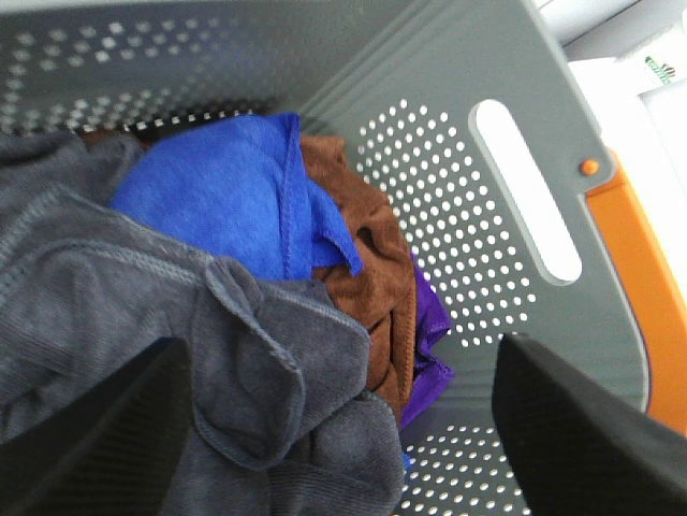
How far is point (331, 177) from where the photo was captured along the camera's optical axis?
1.084 feet

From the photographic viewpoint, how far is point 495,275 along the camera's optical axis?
338 mm

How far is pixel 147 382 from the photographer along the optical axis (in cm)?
9.6

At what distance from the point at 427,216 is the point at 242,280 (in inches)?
6.41

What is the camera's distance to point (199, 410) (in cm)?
21.9

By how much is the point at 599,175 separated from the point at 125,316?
240mm

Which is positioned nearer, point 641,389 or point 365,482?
point 365,482

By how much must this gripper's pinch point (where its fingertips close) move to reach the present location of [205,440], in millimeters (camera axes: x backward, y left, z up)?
(-96, 55, -52)

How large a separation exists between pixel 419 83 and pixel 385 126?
40 mm

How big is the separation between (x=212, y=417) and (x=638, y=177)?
71.7 cm

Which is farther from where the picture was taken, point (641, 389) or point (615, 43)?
point (615, 43)

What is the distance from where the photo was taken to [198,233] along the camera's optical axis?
0.261 m

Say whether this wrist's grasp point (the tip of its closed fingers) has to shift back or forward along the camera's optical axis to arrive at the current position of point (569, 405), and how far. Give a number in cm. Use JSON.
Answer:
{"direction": "back", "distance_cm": 3.3}

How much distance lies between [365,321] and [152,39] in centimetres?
18.2

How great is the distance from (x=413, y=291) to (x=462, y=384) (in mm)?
85

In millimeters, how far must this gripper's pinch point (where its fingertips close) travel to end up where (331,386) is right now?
145

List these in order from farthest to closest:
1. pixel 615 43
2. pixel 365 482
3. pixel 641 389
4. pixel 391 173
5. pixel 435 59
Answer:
pixel 615 43, pixel 391 173, pixel 435 59, pixel 641 389, pixel 365 482

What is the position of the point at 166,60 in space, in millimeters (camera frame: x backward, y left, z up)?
(-233, 76, 76)

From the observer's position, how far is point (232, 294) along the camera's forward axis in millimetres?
196

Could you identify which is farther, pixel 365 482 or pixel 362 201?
pixel 362 201

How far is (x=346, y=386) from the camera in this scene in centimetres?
26.2

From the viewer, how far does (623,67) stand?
0.787 m

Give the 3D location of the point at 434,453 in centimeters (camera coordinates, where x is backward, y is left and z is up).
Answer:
(-32.0, -5.6, -13.1)

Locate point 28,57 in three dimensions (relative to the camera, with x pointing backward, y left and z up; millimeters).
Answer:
(-185, 108, 61)

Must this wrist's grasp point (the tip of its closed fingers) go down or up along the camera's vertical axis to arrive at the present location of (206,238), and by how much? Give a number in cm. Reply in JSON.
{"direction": "up", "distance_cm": 3.0}

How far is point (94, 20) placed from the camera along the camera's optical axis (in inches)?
7.20

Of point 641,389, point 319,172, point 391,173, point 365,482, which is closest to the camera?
point 365,482
